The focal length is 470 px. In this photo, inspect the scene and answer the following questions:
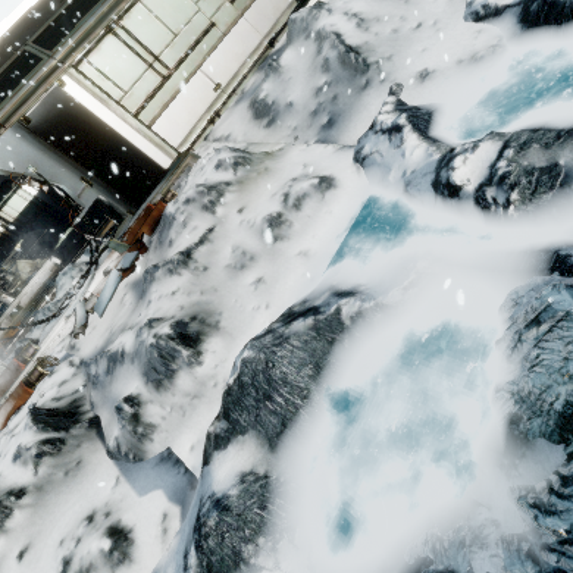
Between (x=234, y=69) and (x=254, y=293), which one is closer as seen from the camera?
(x=254, y=293)

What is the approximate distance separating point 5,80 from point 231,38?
689cm

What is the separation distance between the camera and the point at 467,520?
3.20 meters

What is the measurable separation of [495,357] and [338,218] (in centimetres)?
314

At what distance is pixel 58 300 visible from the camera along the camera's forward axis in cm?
1013

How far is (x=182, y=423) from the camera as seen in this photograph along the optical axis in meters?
6.05

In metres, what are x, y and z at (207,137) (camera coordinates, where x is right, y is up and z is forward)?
(-1.79, 3.47, 10.64)

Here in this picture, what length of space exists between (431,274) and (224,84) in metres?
8.26

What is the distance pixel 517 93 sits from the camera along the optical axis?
5.26 metres

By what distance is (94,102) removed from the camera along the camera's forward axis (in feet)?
31.8

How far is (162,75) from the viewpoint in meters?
10.1

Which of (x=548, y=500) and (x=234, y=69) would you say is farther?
(x=234, y=69)

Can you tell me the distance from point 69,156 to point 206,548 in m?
8.03

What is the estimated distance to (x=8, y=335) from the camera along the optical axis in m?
14.4

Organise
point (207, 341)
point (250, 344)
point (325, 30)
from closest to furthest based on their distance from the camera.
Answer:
point (250, 344) < point (207, 341) < point (325, 30)

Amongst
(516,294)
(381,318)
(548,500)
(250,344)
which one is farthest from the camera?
(250,344)

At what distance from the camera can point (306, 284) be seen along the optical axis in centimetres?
610

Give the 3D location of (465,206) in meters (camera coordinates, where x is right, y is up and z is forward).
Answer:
(1.85, 0.84, 4.65)

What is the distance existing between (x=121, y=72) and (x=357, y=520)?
371 inches

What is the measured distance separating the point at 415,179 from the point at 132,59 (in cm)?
739

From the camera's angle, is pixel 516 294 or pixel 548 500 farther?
pixel 516 294

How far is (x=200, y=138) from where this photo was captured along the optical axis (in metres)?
10.7

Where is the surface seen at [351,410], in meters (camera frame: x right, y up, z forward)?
(0.65, -1.16, 4.67)
